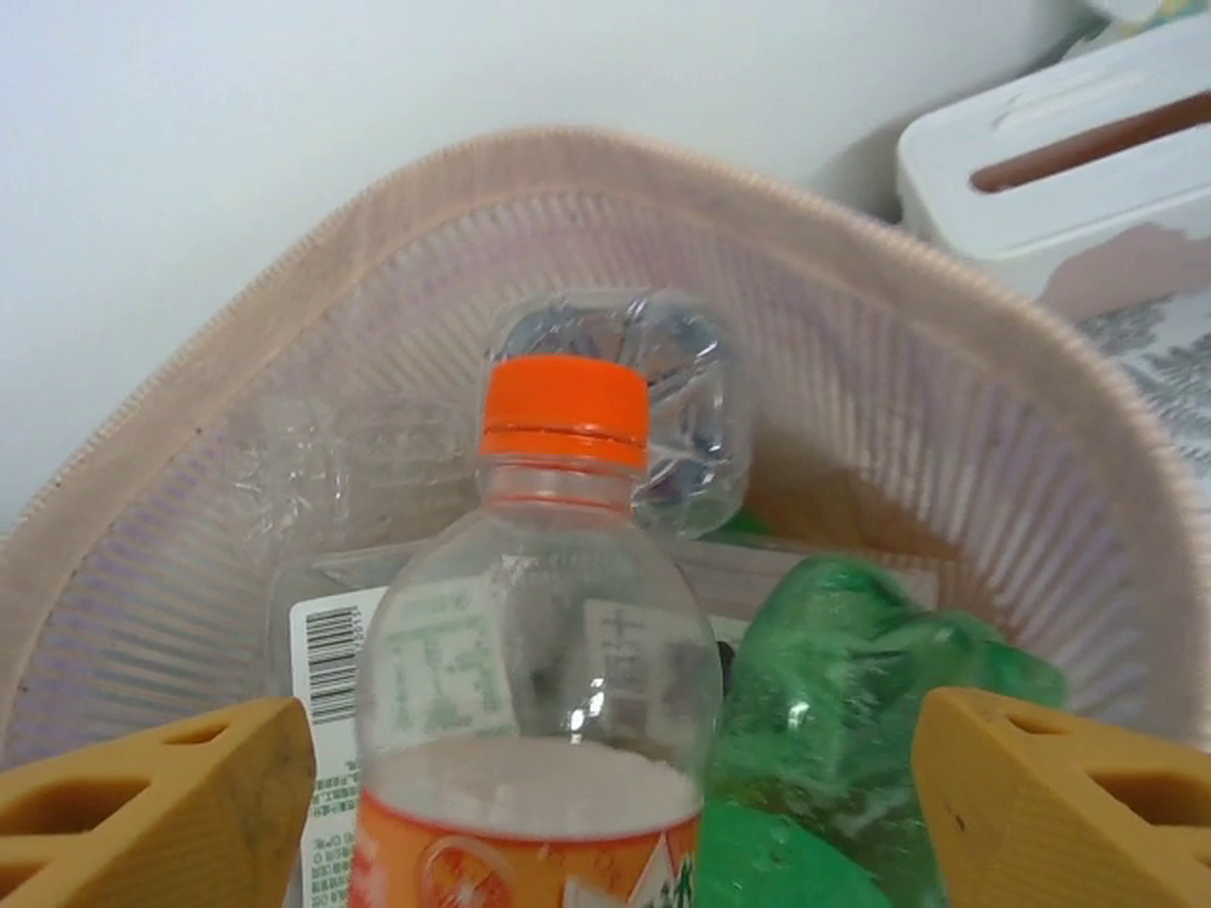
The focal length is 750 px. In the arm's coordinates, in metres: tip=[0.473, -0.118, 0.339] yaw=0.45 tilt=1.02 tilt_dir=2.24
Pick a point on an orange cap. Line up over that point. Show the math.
Orange cap: pixel (566, 403)
Where the gripper would land: (641, 746)
Gap right in the picture ~ -0.005 m
Gap up in the picture ~ 0.049 m
Picture right, in the arm's axes = (cos(yaw), sin(yaw)) = (cos(0.45), sin(0.45)) = (0.900, 0.435)
Picture up, in the arm's axes = (-sin(yaw), cos(yaw)) = (-0.435, 0.900)
Move = gap right * picture right + gap up * picture up = -0.005 * (0.900, 0.435) + 0.049 * (-0.435, 0.900) = (-0.026, 0.042) m
New position = tip + move = (0.473, -0.118) + (-0.026, 0.042) = (0.447, -0.076) m
Length of the move = sqrt((-0.026)**2 + 0.042**2) = 0.049 m
Lined up before moving (within 0.02 m)? 0.049 >= 0.02, so no
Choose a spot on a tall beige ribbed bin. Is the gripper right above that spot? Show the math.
Tall beige ribbed bin: pixel (570, 159)
Where the gripper would land: (641, 746)
Gap right in the picture ~ -0.024 m
Gap up in the picture ~ 0.171 m
Picture right, in the arm's axes = (cos(yaw), sin(yaw)) = (cos(0.45), sin(0.45)) = (0.900, 0.435)
Picture up, in the arm's axes = (-sin(yaw), cos(yaw)) = (-0.435, 0.900)
Move = gap right * picture right + gap up * picture up = -0.024 * (0.900, 0.435) + 0.171 * (-0.435, 0.900) = (-0.096, 0.143) m
New position = tip + move = (0.473, -0.118) + (-0.096, 0.143) = (0.377, 0.025) m
Length of the move = sqrt((-0.096)**2 + 0.143**2) = 0.172 m
Lined up (within 0.02 m)? 0.172 >= 0.02, so no
